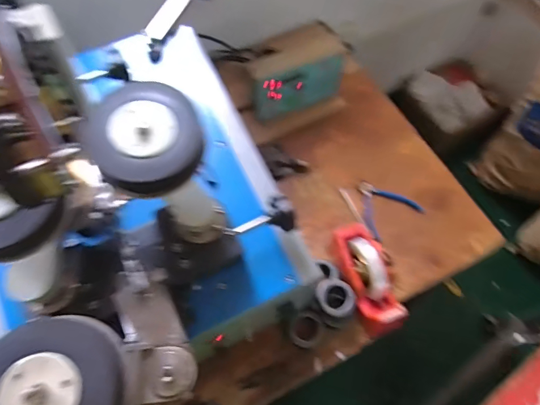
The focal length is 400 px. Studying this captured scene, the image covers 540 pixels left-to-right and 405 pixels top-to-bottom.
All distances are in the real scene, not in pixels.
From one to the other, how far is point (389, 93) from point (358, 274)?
1.164 metres

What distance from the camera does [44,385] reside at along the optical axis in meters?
0.364

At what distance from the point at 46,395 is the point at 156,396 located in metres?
0.136

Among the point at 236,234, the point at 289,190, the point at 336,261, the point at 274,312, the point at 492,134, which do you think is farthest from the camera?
the point at 492,134

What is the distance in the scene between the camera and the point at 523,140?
1.403 metres

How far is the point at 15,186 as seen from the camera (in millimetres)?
364

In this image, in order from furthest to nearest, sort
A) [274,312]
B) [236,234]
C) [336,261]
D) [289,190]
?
[289,190] → [336,261] → [274,312] → [236,234]

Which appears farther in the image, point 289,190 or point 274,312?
point 289,190

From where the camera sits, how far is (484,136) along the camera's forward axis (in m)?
1.561

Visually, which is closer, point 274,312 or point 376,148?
point 274,312

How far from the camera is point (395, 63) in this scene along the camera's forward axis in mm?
1608

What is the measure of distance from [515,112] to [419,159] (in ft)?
2.389

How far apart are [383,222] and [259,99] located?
0.395 m

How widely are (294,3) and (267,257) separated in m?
0.761

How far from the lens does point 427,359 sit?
5.442 ft

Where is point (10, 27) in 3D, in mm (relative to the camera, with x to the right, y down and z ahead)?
(-237, -160, 369)

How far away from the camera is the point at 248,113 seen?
1.010 metres

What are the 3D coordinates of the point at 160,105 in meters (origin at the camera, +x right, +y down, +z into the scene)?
(-0.128, -0.113, 0.472)

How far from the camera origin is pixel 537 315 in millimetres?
1300

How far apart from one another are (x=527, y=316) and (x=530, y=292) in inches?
3.39

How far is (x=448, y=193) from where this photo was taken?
35.64 inches

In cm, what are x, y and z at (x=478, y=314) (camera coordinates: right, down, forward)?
(77.0, 41.4, 149.3)
